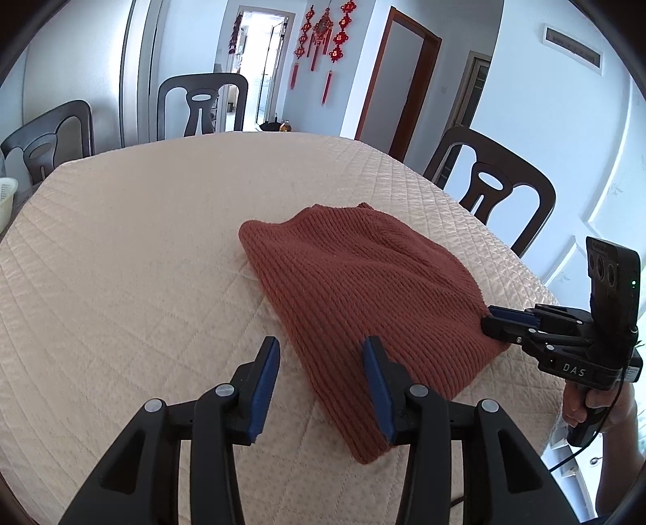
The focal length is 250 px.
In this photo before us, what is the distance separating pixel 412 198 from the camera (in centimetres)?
42.7

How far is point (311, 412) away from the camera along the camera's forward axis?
14.4 centimetres

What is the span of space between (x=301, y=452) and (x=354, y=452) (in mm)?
33

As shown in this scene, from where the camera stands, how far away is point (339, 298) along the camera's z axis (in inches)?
6.49

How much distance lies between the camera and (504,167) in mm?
519

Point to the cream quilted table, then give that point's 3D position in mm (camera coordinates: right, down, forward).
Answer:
(141, 242), at (-190, -36, 215)

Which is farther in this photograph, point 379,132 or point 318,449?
point 379,132

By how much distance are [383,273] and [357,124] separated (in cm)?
269.8

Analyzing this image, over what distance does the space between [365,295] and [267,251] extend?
0.08m

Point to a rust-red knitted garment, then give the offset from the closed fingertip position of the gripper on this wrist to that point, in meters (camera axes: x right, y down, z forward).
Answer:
[363, 291], offset (0.031, -0.024, 0.043)

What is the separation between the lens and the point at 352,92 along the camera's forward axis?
200.1cm

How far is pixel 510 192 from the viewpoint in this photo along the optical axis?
0.53 metres

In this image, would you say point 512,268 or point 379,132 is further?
point 379,132

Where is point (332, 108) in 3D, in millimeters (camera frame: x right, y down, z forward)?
(139, -1862, 2306)

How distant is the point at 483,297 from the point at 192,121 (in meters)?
1.18

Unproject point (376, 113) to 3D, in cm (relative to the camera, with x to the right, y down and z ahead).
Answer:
(67.4, -192.7, 243.9)

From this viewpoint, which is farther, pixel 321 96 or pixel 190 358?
pixel 321 96

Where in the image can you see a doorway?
(258, 69)

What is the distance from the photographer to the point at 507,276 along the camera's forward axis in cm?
31.2

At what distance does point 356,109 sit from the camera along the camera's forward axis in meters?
2.16
